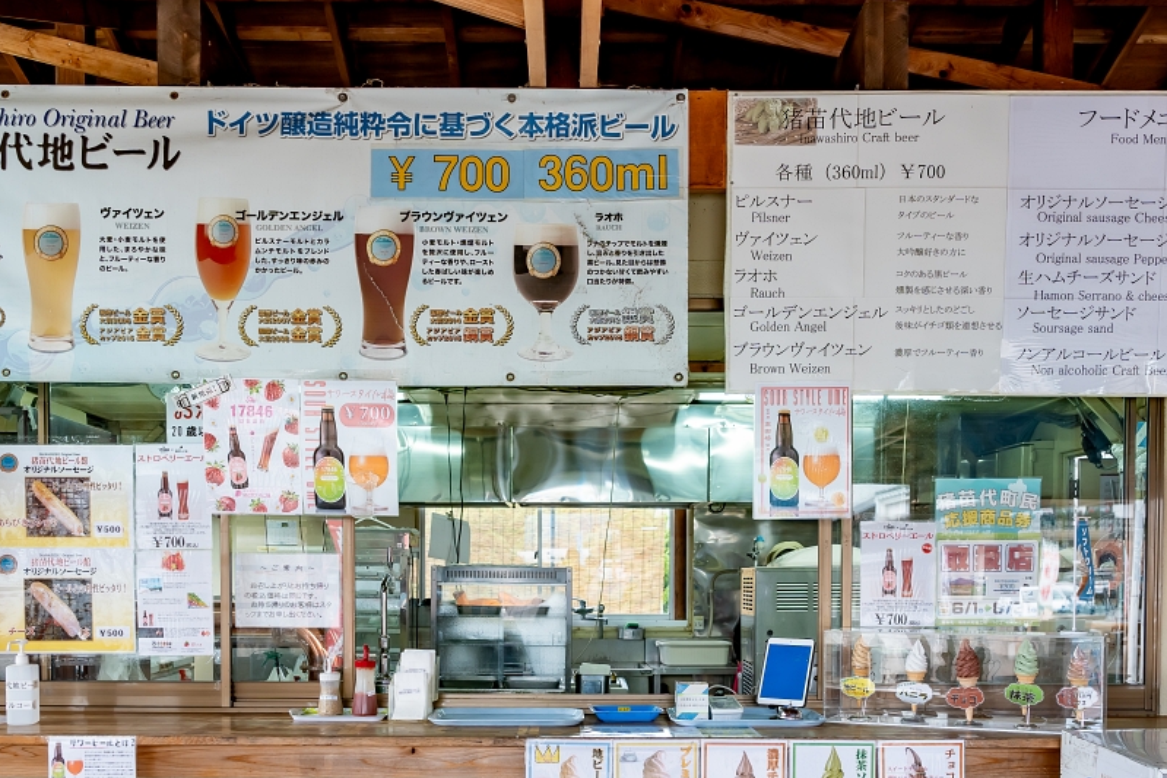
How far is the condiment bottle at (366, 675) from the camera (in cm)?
347.9
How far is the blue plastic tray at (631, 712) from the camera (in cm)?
349.0
